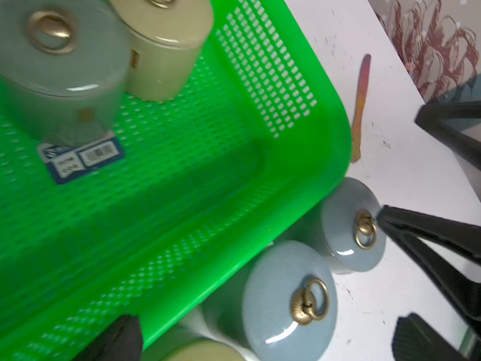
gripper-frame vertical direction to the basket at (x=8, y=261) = down
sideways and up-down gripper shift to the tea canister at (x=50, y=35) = left 13 cm and up 7 cm
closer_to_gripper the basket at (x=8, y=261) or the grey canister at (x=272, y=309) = the grey canister
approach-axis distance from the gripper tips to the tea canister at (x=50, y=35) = 12 cm
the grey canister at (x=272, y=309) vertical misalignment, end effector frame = down 8 cm
